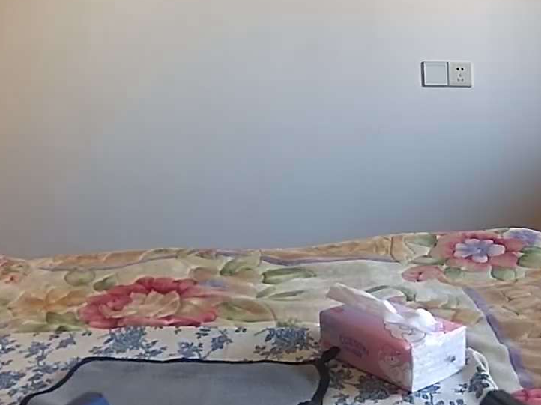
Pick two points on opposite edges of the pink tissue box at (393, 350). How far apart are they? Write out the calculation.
Actual size ≈ 17.2 cm
Opposite edges: (321, 339), (464, 361)
Size in pixels = √((464 - 321)² + (361 - 339)²) = 145 px
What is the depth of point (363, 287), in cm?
96.7
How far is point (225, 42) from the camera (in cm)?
178.5
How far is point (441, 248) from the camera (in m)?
1.111
